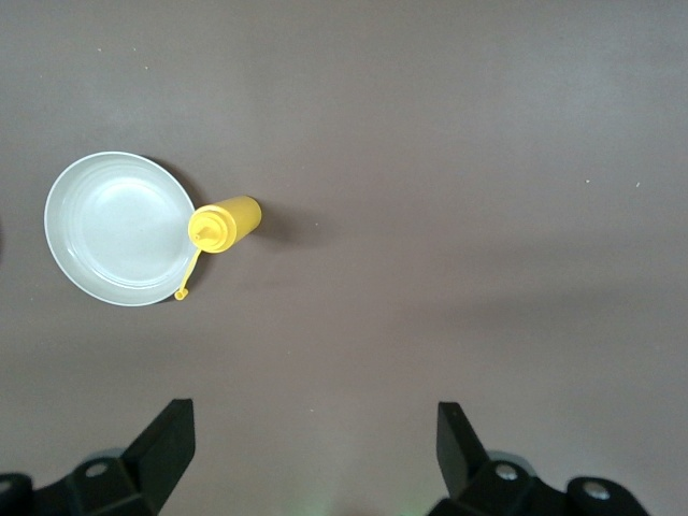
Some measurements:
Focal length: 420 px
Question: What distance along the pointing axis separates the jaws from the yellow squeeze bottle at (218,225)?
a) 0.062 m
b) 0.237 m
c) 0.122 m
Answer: b) 0.237 m

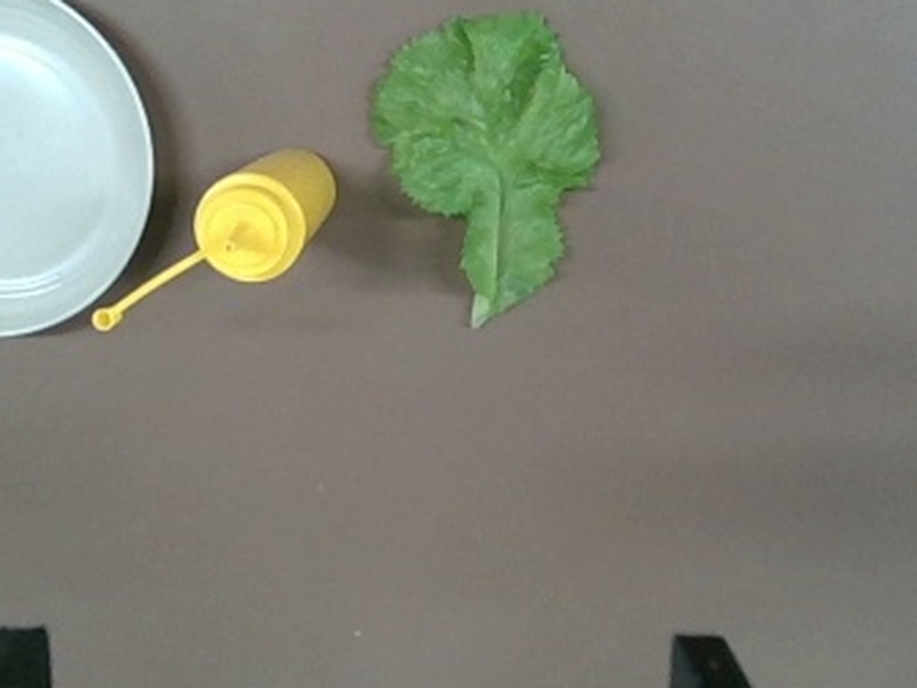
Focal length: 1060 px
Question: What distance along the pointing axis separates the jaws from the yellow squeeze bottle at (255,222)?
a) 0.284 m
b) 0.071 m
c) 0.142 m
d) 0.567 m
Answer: a) 0.284 m

